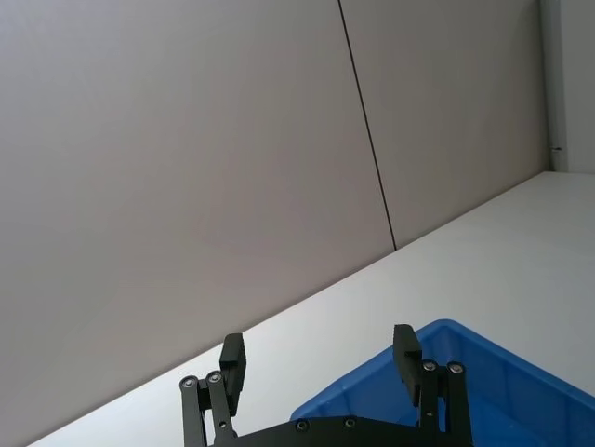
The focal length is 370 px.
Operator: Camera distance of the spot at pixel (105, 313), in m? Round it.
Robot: 0.45
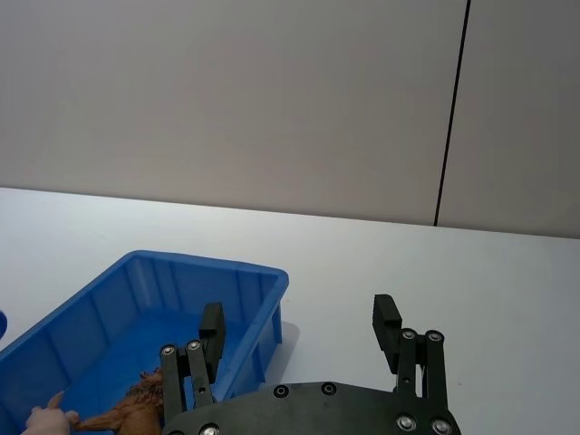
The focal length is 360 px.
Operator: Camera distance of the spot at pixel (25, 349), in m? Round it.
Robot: 0.26
